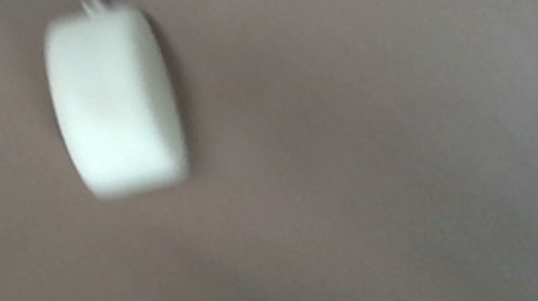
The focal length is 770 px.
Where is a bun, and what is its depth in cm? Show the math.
Location: (117, 99)
Opposite edges: (53, 109), (171, 80)
Apparent span = sqrt((171 - 53)^2 + (109 - 80)^2) = 122 px
Actual span ≈ 4.4 cm
Depth = focal length * actual span / apparent span = 770 * 4.4 / 122 = 27.8 cm
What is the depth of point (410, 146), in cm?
28.6
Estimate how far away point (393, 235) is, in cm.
29.4
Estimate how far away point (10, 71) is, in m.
0.29
